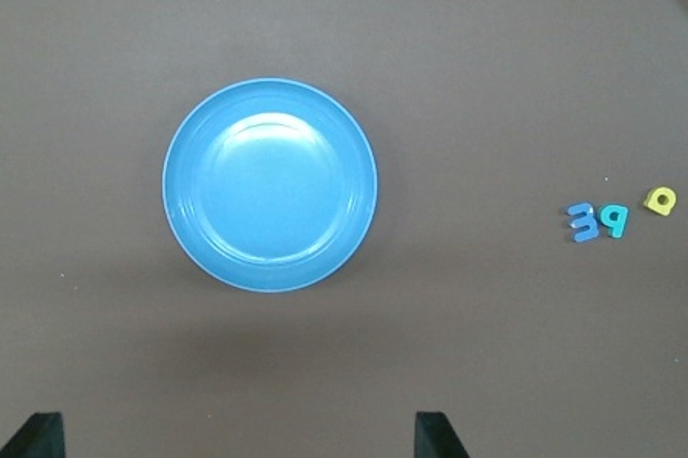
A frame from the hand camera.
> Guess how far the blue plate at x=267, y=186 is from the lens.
~56.2 cm
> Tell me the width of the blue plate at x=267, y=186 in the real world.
~19.9 cm
